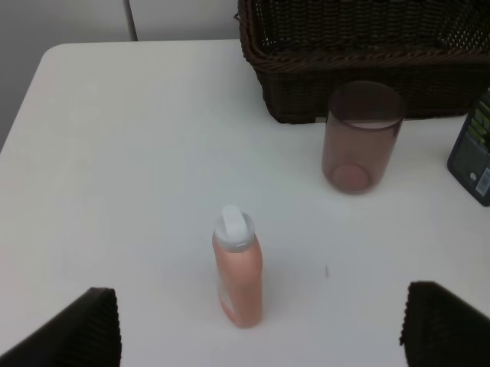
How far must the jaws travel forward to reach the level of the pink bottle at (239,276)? That'd be 16.9 cm.
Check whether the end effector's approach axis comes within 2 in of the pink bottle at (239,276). no
